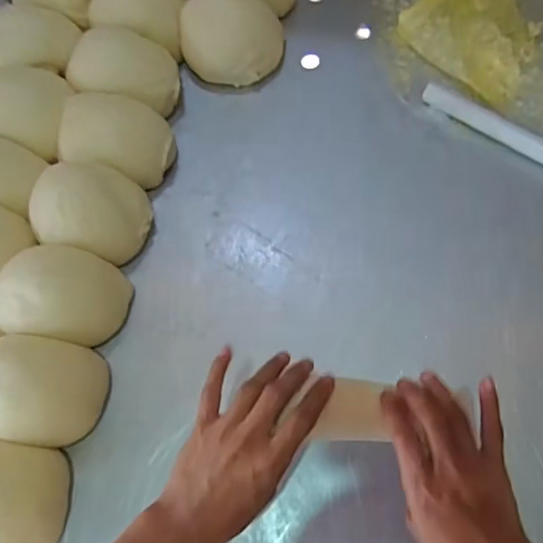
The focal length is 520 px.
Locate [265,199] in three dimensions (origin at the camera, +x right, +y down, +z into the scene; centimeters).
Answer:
(-0.6, -7.7, 56.7)

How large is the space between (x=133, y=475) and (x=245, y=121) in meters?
0.401

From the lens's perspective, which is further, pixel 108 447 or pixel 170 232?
pixel 170 232

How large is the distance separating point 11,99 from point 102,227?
17.9 centimetres

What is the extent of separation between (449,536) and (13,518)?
0.344 metres

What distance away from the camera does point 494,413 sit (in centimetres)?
36.2

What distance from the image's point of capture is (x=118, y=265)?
1.746ft

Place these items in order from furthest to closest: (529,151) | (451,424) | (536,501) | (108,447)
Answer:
(529,151), (108,447), (536,501), (451,424)

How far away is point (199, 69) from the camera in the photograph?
62.7 centimetres

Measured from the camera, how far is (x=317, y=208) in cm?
55.6

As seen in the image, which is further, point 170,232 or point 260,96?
point 260,96

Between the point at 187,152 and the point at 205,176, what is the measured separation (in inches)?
1.61

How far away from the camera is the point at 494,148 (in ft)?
1.786

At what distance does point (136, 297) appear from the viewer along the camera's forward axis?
0.531 metres

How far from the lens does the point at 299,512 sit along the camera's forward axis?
43.6 centimetres

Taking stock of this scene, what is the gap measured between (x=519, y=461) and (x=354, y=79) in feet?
1.490

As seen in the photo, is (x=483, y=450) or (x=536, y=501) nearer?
(x=483, y=450)

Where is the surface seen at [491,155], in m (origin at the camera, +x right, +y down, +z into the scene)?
(0.232, -0.122, 0.541)

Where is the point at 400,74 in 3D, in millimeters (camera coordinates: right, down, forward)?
(150, -228, 611)

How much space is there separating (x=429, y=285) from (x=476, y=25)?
0.324 m

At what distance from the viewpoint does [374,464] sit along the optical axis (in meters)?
0.446

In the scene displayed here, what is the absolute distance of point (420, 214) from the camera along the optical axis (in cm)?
53.6

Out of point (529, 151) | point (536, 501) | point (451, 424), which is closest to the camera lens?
point (451, 424)
